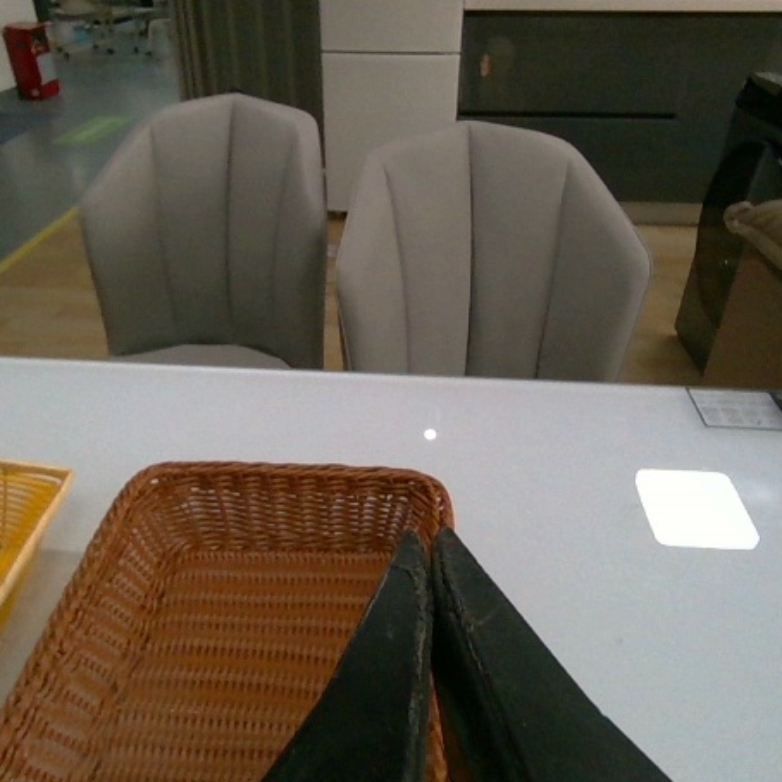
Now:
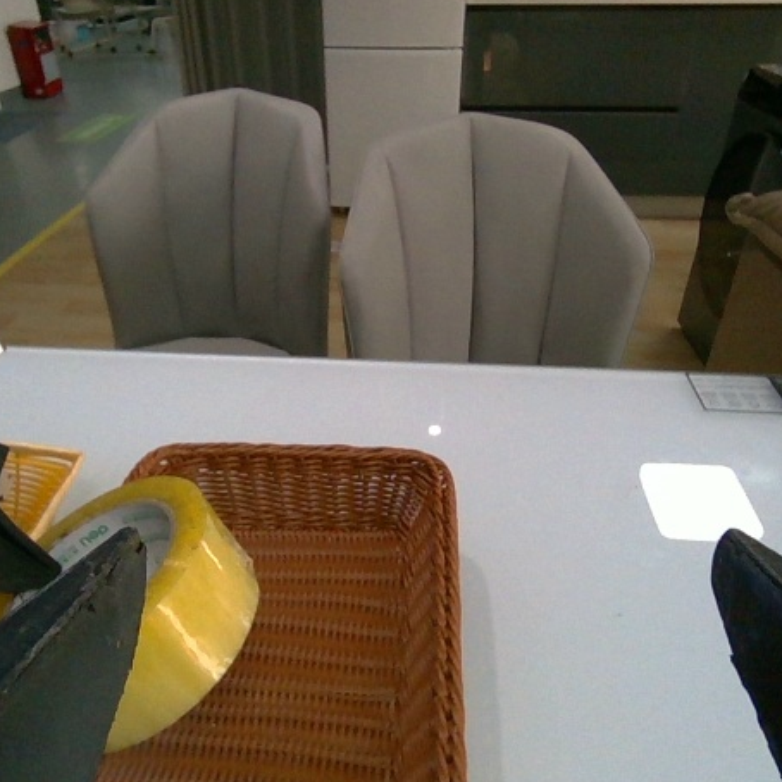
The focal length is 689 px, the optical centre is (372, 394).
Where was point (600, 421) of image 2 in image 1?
[599, 436]
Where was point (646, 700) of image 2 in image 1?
[648, 730]
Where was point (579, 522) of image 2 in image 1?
[579, 543]
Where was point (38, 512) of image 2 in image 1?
[26, 531]
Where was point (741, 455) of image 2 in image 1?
[743, 473]
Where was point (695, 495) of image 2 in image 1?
[695, 514]
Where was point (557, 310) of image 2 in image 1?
[555, 321]
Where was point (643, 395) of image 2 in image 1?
[642, 410]
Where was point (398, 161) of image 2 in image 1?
[396, 169]
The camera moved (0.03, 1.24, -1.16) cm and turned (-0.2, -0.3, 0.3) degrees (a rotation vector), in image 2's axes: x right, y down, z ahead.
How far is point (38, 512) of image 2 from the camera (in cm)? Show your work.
Same point in image 1: (26, 531)
Lens distortion: small
Corrected for the turn = (26, 531) rotated by (0.2, 0.3, -0.3) degrees = (31, 530)
Disparity in y = 530 - 512 = 18 px
Pixels from centre = 530 - 394 = 136 px
Depth = (focal length · move down - pixels from centre · move ahead) / disparity = (689 · 1.24 - 136 · (-1.16)) / 18 = (854.36 - (-157.76)) / 18 = 1012.12 / 18 = 56.2 cm
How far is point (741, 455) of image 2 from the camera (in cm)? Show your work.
Same point in image 1: (743, 473)
Lens distortion: small
Corrected for the turn = (743, 473) rotated by (0.2, 0.3, -0.3) degrees = (748, 469)
Disparity in y = 469 - 455 = 14 px
Pixels from centre = 469 - 394 = 75 px
Depth = (focal length · move down - pixels from centre · move ahead) / disparity = (689 · 1.24 - 75 · (-1.16)) / 14 = (854.36 - (-87)) / 14 = 941.36 / 14 = 67.2 cm
